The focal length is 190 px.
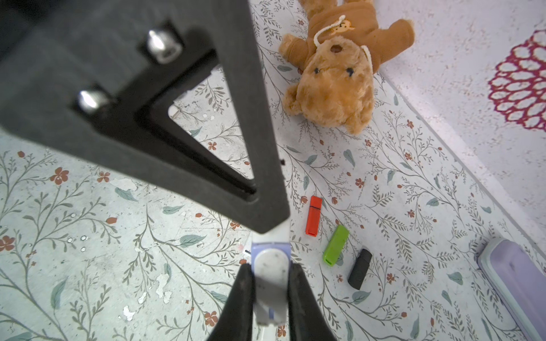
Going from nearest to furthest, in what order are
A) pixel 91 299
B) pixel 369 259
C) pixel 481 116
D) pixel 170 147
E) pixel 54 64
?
pixel 54 64, pixel 170 147, pixel 91 299, pixel 369 259, pixel 481 116

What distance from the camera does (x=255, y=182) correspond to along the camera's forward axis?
6.8cm

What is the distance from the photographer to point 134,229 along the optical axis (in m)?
0.236

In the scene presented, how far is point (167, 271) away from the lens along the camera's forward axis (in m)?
0.232

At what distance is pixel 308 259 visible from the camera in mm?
276

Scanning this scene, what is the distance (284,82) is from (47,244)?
0.388 meters

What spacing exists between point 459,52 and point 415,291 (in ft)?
1.358

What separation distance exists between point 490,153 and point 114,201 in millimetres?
688

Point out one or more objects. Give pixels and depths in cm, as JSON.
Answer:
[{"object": "teddy bear", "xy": [339, 74], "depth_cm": 27.0}, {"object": "usb drive", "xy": [270, 283], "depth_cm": 8.6}]

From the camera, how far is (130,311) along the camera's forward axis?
21.3 cm

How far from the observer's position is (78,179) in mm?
238

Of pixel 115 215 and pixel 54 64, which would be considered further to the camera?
pixel 115 215

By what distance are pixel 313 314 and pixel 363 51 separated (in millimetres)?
327

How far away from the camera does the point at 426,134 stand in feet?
1.354

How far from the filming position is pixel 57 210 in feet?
0.735

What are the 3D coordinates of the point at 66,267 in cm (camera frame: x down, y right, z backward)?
(10.4, -22.7, -21.1)

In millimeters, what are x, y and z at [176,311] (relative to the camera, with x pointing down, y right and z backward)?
(157, -110, -223)

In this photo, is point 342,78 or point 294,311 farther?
point 342,78
